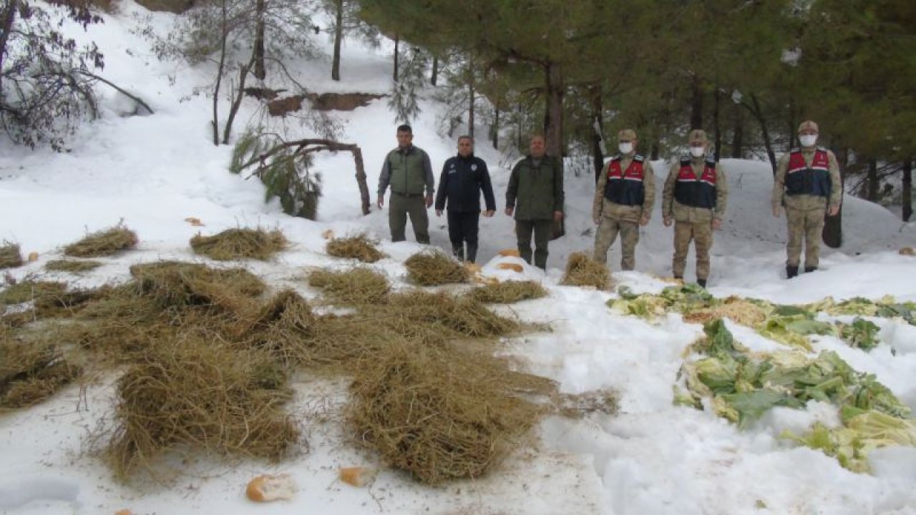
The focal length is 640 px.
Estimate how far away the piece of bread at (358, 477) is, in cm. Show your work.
Endpoints: (337, 476), (374, 476)
Physical span ≈ 13.6 cm
Apparent span = 374 − 337 = 37 px
Distance from the camera = focal length × physical span ÷ apparent span = 640 × 13.6 ÷ 37 = 235.2 cm
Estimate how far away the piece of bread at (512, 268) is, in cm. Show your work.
Endpoints: (498, 264), (523, 269)
Physical span ≈ 24.7 cm
Apparent span = √((523 − 498)² + (269 − 264)²) = 25 px
Distance from the camera = focal length × physical span ÷ apparent span = 640 × 24.7 ÷ 25 = 632.3 cm
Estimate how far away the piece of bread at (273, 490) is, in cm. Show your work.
Endpoints: (245, 489), (295, 488)
Physical span ≈ 17.9 cm
Apparent span = √((295 − 245)² + (489 − 488)²) = 50 px
Distance from the camera = focal length × physical span ÷ apparent span = 640 × 17.9 ÷ 50 = 229.1 cm
